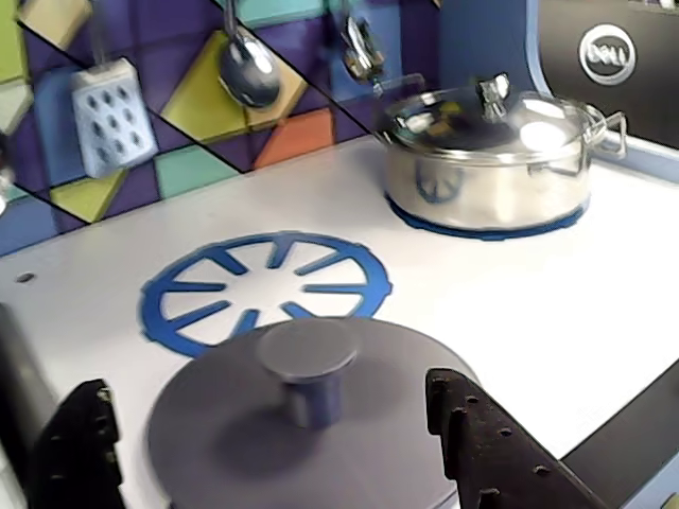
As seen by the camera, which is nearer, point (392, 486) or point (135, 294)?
point (392, 486)

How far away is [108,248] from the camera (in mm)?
329

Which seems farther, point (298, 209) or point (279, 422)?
point (298, 209)

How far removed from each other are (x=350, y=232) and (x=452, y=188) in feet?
0.17

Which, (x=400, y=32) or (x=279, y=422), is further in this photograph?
(x=400, y=32)

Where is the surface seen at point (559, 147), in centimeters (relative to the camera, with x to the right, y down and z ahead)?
(8.4, -4.4, 29.6)

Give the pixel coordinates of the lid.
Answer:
(350,446)

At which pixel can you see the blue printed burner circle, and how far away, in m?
[266,290], 0.279 m

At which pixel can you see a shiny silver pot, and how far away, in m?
(487, 159), 0.295 m

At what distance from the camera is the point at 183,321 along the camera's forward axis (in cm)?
26.3

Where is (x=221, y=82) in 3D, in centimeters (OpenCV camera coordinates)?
(-7.6, -9.0, 36.8)

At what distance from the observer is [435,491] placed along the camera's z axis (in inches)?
6.72

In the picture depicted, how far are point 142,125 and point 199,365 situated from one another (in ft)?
0.53

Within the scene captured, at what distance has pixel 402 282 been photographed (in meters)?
0.28

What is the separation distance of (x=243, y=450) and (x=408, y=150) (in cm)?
16.4

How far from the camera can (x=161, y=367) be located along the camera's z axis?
0.24 meters

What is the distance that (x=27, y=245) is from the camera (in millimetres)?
342

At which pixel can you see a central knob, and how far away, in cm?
[310,366], 18.4 cm

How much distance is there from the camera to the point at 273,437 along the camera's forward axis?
193 millimetres

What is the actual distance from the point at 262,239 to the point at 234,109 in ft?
0.32

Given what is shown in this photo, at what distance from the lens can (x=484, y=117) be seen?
1.053ft
